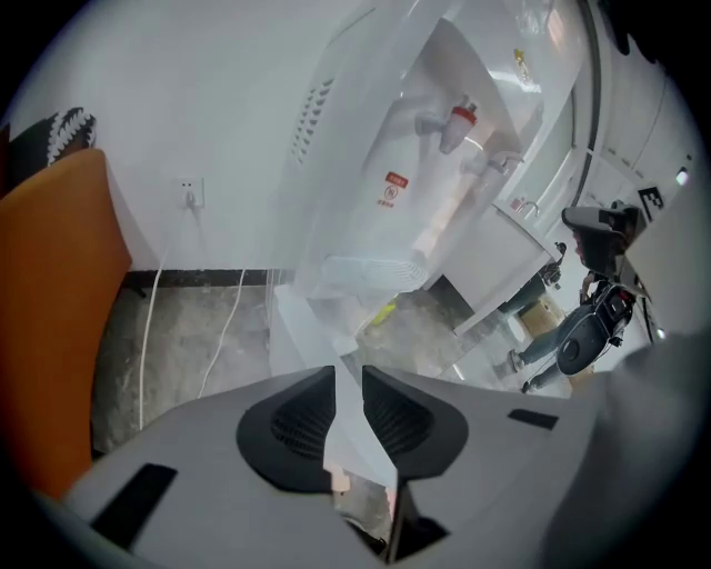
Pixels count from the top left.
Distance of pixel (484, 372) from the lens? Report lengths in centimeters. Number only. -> 89.1
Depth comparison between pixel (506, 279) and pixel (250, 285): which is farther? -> pixel (506, 279)
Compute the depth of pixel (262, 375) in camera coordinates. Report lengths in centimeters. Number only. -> 41.4
